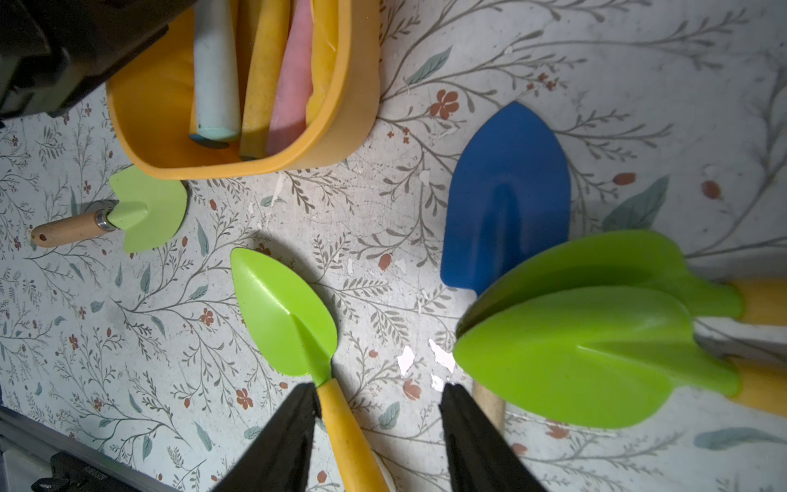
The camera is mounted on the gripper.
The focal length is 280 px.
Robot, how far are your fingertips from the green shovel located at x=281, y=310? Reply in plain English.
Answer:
Straight-line range from the fingertips to the green shovel located at x=281, y=310: 13.9 cm.
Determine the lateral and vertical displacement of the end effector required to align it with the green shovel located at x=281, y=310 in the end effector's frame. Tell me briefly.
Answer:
It's 7.8 cm left and 5.1 cm down.
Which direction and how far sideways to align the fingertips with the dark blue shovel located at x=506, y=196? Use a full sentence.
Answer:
The horizontal offset in the image from the tool tip to the dark blue shovel located at x=506, y=196 is 6.7 cm right.
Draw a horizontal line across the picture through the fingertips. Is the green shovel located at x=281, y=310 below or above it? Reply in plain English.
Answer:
In the picture, the green shovel located at x=281, y=310 is above the fingertips.
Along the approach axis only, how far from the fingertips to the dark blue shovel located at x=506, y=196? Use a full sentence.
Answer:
The forward distance from the fingertips along the gripper's axis to the dark blue shovel located at x=506, y=196 is 8.2 cm.
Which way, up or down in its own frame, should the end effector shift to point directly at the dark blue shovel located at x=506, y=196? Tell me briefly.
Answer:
You'd move up.
